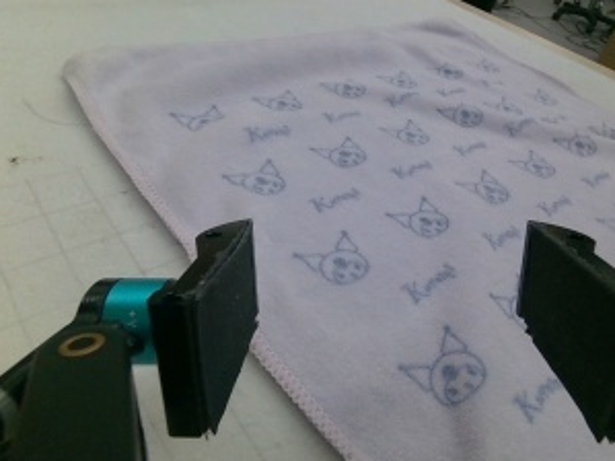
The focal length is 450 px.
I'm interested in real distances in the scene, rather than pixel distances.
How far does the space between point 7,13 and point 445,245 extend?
0.33m

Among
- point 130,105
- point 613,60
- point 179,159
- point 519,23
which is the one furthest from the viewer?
point 519,23

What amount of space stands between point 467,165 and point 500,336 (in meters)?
0.12

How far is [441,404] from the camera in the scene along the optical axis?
0.479ft

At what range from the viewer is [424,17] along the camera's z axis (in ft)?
1.53

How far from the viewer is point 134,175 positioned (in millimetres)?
211

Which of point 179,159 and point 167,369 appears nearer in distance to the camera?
point 167,369

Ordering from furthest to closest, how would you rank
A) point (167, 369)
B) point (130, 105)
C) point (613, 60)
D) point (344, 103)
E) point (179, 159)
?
point (613, 60), point (344, 103), point (130, 105), point (179, 159), point (167, 369)

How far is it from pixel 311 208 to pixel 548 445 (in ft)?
0.43

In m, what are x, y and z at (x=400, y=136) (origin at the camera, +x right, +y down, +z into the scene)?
(0.058, -0.058, 0.272)

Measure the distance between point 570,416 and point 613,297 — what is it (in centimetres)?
10.4

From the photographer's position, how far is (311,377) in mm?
148

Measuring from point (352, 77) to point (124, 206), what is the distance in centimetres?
20.4

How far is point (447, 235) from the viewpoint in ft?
0.69

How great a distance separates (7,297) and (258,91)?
0.612 ft

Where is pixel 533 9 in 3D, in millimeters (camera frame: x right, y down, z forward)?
(1716, -1679, 3228)

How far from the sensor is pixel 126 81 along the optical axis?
0.27 m

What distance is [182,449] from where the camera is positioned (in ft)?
0.42

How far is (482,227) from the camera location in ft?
0.71

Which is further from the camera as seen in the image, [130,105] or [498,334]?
[130,105]

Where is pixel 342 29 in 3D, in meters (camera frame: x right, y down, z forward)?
(0.032, -0.179, 0.396)

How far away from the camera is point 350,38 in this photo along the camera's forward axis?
0.38 metres

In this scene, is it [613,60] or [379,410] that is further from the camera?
[613,60]
